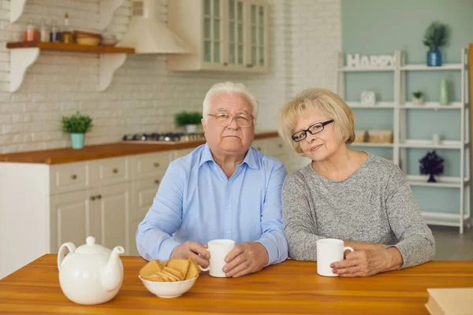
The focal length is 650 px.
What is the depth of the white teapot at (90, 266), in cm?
167.9
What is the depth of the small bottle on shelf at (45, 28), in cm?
486.3
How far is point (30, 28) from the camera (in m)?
4.77
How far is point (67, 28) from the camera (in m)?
5.01
